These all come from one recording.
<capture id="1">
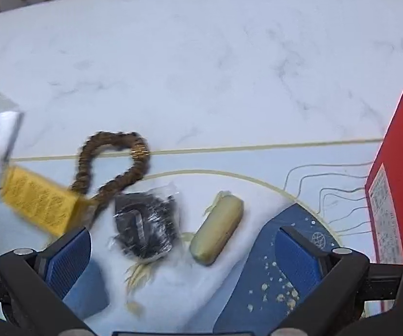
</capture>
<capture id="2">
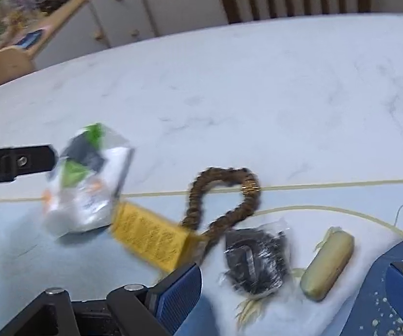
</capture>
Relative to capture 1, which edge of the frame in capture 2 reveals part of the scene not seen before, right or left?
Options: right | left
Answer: left
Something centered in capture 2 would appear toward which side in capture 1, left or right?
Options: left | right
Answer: left
